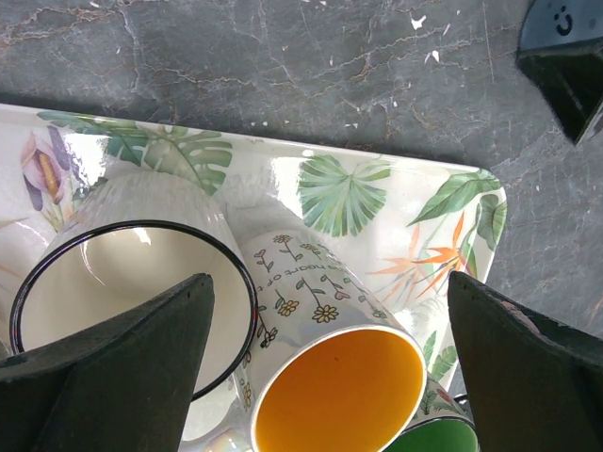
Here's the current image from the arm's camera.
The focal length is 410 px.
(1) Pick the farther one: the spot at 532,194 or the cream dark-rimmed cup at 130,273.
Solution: spot at 532,194
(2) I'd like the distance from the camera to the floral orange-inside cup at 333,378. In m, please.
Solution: 0.244
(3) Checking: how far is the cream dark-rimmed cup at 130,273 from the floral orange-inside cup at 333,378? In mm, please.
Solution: 134
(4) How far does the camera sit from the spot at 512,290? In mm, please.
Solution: 378
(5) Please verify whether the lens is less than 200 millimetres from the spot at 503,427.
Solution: Yes.
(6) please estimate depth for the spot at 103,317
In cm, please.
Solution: 22.8
